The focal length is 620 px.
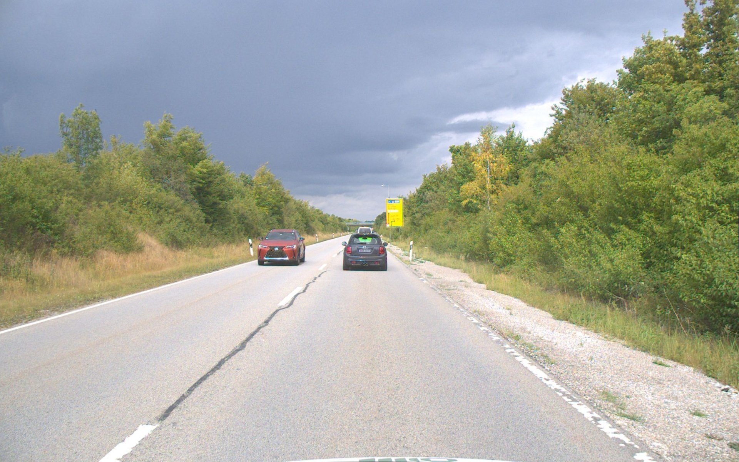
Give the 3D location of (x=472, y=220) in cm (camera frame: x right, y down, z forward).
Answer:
(549, -37, 3507)

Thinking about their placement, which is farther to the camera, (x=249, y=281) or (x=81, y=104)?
(x=81, y=104)

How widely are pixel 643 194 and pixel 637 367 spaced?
25.3ft

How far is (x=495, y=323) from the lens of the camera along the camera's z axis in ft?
34.0

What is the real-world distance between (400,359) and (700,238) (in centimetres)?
554

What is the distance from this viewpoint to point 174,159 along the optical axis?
39.2 metres

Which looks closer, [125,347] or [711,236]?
[125,347]

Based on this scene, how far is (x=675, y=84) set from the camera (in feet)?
53.7

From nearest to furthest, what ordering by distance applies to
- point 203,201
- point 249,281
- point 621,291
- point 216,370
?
point 216,370 → point 621,291 → point 249,281 → point 203,201

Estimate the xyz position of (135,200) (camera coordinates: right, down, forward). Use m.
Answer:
(-12.32, -1.33, 31.95)

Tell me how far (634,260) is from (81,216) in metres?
20.8

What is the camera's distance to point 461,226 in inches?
1455

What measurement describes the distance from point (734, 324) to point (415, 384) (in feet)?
20.1

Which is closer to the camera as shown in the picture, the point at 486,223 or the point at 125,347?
the point at 125,347

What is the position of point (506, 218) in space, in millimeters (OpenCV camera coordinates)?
(5231, -333, 24810)

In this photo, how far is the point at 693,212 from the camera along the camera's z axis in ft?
35.2

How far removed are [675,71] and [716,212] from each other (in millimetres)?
8278

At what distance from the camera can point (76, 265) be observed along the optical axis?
66.3 ft

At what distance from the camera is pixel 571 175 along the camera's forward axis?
1836 cm

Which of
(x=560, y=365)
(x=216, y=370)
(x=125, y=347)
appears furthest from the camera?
(x=125, y=347)

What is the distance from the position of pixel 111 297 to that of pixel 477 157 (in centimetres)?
2655

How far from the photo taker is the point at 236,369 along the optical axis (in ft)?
22.4

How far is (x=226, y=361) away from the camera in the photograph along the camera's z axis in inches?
282
